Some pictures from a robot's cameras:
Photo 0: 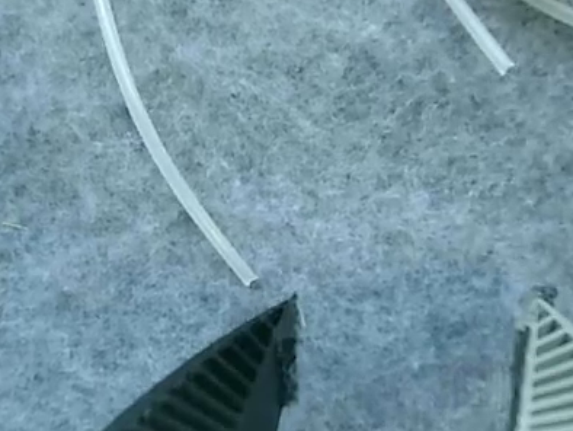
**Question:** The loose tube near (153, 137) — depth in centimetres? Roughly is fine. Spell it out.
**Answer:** fourteen centimetres

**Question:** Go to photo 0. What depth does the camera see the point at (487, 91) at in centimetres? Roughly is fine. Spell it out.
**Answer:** thirteen centimetres

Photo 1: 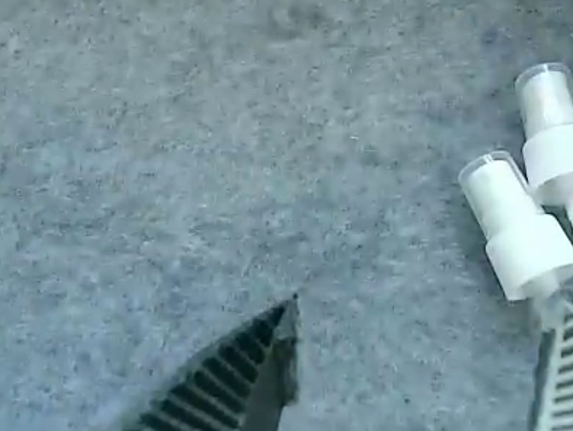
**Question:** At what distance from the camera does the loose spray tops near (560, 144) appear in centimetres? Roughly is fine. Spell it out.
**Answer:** nineteen centimetres

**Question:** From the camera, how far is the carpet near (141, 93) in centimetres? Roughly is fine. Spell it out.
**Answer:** twenty-five centimetres

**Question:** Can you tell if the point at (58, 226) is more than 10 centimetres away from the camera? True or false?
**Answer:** true

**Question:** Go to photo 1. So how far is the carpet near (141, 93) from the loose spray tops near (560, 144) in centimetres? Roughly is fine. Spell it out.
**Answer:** fifteen centimetres

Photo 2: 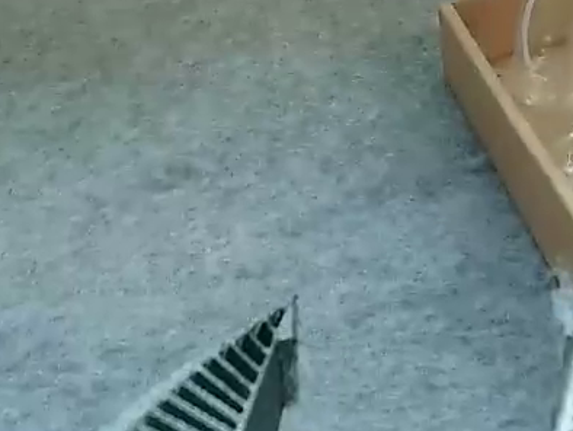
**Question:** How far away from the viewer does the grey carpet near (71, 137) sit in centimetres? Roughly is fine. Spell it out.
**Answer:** thirty-four centimetres

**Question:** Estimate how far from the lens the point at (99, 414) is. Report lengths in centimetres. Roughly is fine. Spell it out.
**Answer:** twenty-five centimetres

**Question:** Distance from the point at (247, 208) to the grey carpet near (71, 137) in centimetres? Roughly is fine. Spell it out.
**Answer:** eleven centimetres

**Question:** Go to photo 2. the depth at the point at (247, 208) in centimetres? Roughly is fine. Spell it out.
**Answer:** twenty-nine centimetres

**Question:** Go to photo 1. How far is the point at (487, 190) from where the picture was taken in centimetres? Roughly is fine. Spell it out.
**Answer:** nineteen centimetres

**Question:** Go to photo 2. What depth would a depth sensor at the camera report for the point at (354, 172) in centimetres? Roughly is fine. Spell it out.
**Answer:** twenty-nine centimetres

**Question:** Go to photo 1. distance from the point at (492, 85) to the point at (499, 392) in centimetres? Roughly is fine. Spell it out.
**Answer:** eleven centimetres

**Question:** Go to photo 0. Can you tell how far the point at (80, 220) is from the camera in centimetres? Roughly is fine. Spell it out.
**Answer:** fourteen centimetres

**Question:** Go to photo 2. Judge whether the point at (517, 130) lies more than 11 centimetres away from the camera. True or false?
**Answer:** true

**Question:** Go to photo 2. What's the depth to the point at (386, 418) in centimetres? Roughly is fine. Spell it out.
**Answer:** twenty-three centimetres

